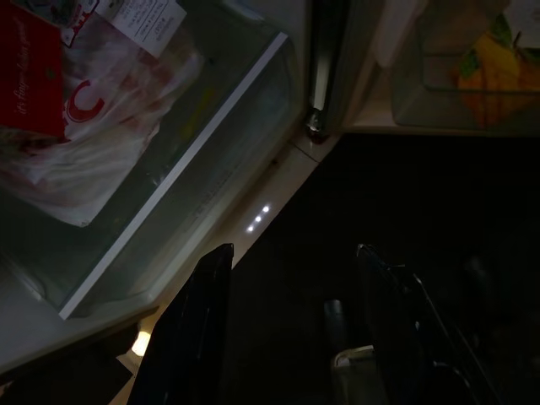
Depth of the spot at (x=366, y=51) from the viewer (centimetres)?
about 40.7 centimetres
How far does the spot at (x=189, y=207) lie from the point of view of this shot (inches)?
about 22.2 inches
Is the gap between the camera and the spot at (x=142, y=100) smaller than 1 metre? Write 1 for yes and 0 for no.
1
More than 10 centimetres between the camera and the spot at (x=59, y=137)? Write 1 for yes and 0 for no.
1
